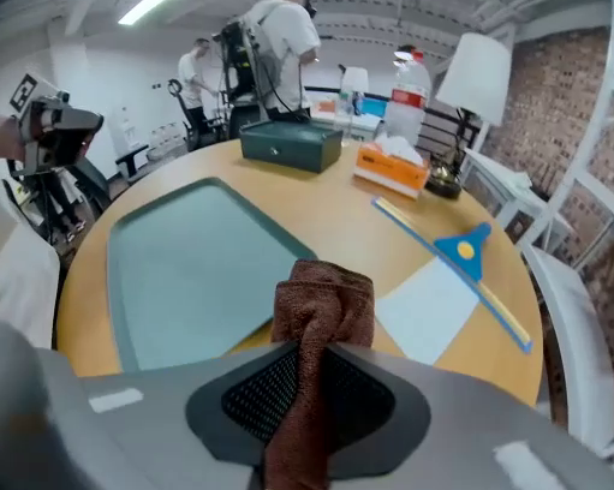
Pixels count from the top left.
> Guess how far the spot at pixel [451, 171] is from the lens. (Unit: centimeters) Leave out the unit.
37.9
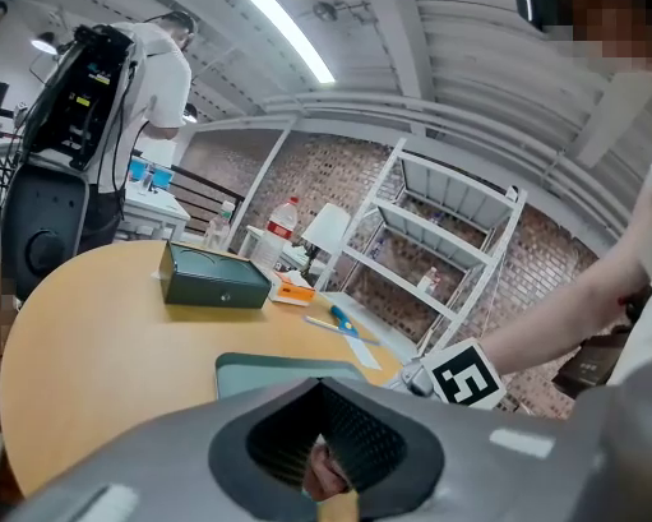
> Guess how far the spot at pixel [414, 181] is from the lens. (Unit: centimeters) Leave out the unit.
170.1
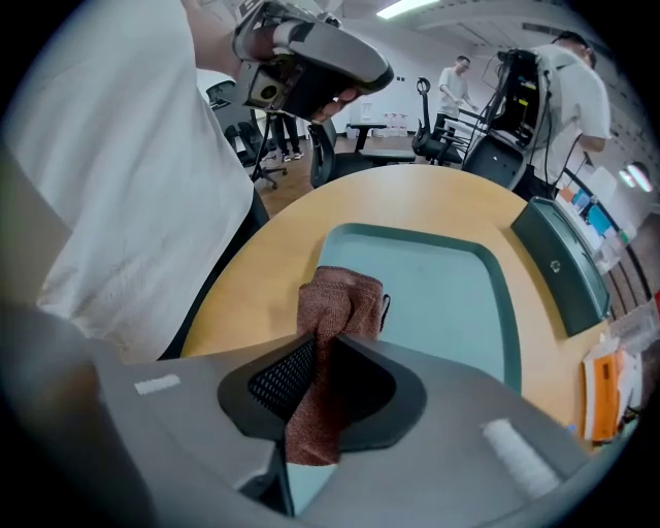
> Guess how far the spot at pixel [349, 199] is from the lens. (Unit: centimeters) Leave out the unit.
25.3
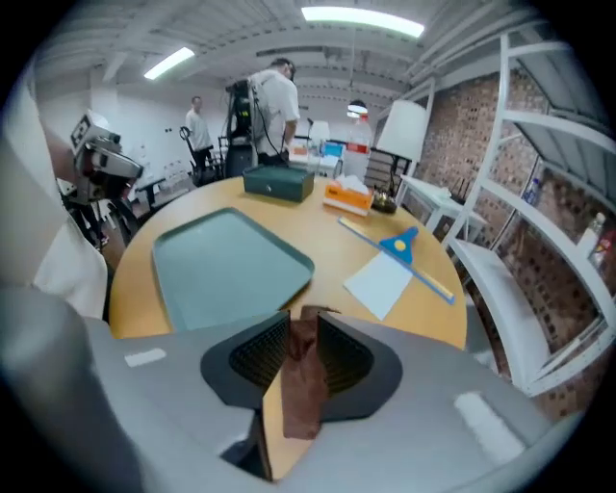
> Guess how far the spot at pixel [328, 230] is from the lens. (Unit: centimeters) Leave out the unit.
37.1
